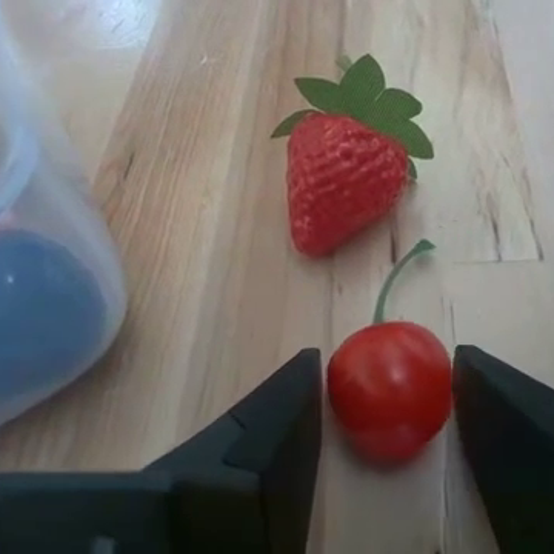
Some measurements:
Q1. Gripper pointing at the strawberry with under 25 mm of offset from its axis?
A1. no

Q2. From where this photo was taken, how far away is the small red cherry? No need to be exact.
A2. The depth of the small red cherry is 93 mm.

Q3. how far do I still have to push forward to be even with the strawberry
No need to be exact.
A3. To be level with the strawberry, the gripper must still advance 22 mm.

